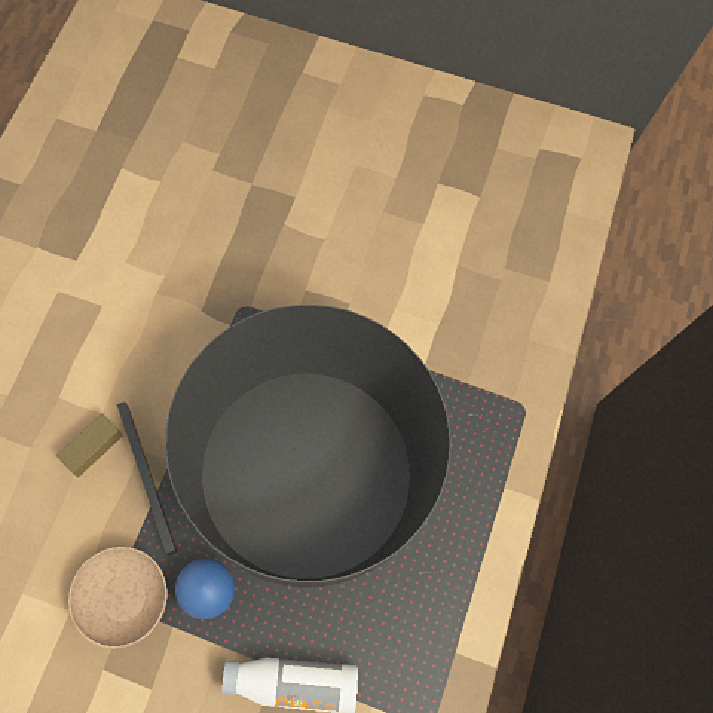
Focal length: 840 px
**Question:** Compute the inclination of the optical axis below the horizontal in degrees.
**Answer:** 70

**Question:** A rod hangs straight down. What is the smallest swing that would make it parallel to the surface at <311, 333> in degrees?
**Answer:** 4

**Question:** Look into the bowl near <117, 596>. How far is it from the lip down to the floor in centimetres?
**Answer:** 2.6

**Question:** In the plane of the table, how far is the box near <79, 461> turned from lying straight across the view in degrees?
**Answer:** 47

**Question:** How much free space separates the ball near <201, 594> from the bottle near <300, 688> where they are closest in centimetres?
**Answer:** 4.1

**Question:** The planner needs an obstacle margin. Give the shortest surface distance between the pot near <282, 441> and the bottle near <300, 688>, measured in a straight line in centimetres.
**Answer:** 6.9

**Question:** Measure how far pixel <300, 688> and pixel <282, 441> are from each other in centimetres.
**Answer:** 24.5

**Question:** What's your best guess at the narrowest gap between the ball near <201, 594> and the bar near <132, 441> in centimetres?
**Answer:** 2.2

